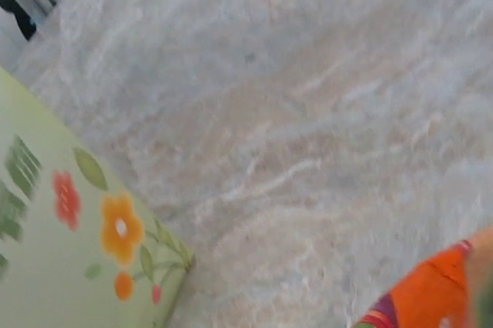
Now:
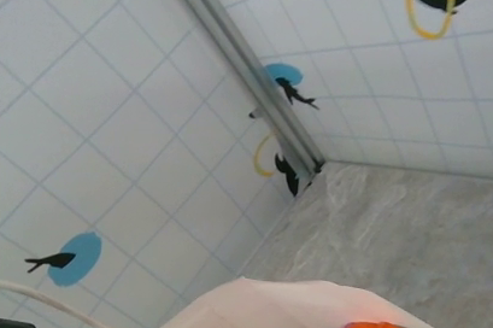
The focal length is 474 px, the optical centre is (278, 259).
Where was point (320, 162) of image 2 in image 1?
[56, 0]
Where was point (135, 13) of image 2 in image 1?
out of view
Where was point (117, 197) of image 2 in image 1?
out of view
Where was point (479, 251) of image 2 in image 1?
[208, 58]
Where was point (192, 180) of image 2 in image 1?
out of view
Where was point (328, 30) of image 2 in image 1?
out of view
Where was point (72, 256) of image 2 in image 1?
out of view
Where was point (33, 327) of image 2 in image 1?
moved
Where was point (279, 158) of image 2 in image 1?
out of view
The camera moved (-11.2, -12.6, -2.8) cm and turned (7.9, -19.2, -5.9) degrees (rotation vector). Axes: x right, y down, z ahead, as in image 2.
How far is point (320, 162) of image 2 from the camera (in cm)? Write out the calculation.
Same point in image 1: (56, 0)
Lens distortion: small
With the camera's turn undone = (56, 0) rotated by (-7.9, 19.2, 5.9) degrees = (257, 85)
Shift in y = 85 - 162 = -77 px
Pixels from centre = 85 - 259 = -174 px
Depth = (focal length * move down - pixels from centre * move ahead) / shift = (474 * (-12.6) - (-174) * (-2.8)) / (-77) = (-5972.4 - 487.2) / (-77) = -6459.6 / (-77) = 83.9 cm
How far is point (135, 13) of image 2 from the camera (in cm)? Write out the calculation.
Same point in image 1: out of view, so can't triangulate
Depth ~ 60.7 cm
